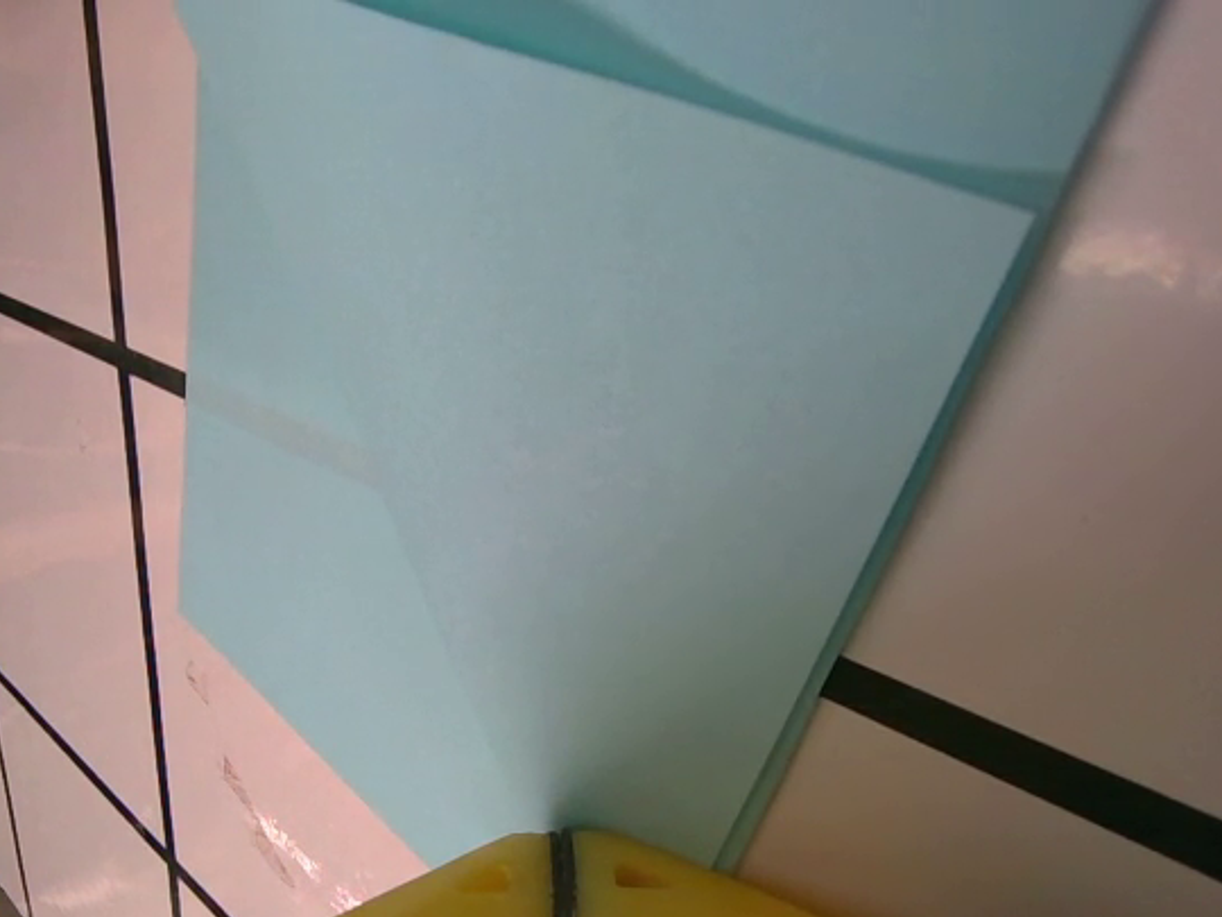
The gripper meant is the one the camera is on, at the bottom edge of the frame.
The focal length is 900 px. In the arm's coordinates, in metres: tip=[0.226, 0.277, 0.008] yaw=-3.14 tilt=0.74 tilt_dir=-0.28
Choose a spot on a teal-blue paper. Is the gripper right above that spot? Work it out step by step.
Teal-blue paper: pixel (578, 361)
Where the gripper would land: (585, 871)
Gap right in the picture ~ 0.002 m
Gap up in the picture ~ 0.054 m
Picture right, in the arm's axes = (cos(yaw), sin(yaw)) = (cos(-3.14), sin(-3.14)) = (-1.000, -0.002)
Picture up, in the arm's axes = (-sin(yaw), cos(yaw)) = (0.002, -1.000)
Move = gap right * picture right + gap up * picture up = 0.002 * (-1.000, -0.002) + 0.054 * (0.002, -1.000) = (-0.002, -0.054) m
Target = tip + move = (0.226, 0.277) + (-0.002, -0.054) = (0.224, 0.223) m
Length of the move = sqrt((-0.002)**2 + (-0.054)**2) = 0.054 m
Lined up (within 0.02 m)? 0.054 >= 0.02, so no
